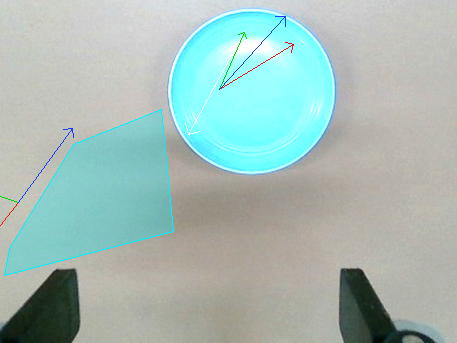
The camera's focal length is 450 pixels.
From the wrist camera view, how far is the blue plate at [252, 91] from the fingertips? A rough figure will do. 393 millimeters
